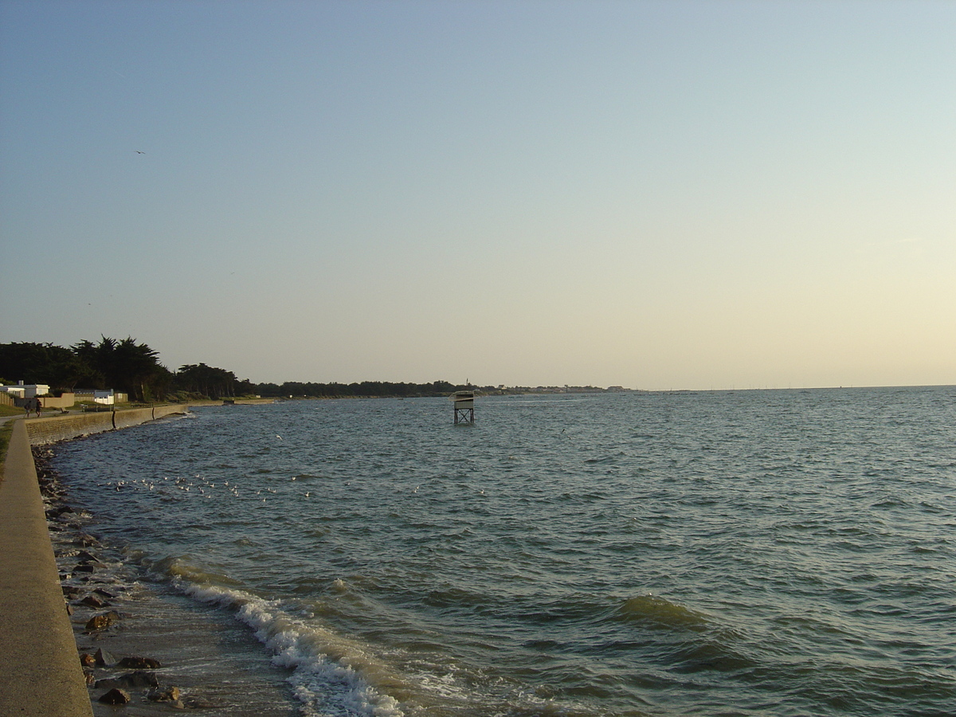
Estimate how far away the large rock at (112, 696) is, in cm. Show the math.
Opposite edges: (98, 698), (130, 698)
True size ~ 32.5 cm
Apparent size = 130 - 98 = 32 px
Focal length ~ 730 px
Depth = focal length * true size / apparent size = 730 * 32.5 / 32 = 741.4 cm
